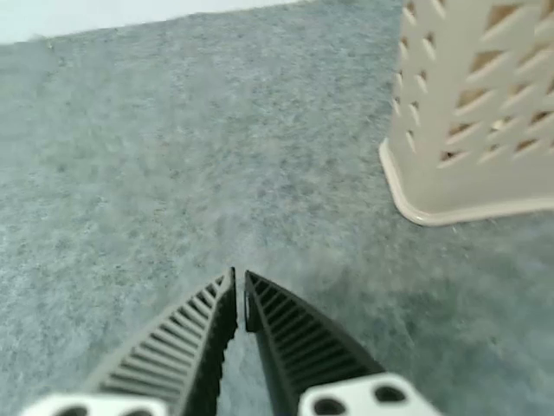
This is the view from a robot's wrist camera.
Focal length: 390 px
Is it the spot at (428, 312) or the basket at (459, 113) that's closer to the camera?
The basket at (459, 113).
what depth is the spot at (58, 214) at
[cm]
Roughly 24.4 cm.
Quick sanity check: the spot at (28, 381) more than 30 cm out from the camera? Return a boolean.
False
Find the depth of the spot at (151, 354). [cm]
Roughly 8.6 cm.
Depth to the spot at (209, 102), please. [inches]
Roughly 11.5 in.
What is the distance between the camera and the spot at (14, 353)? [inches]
Roughly 7.6 in.
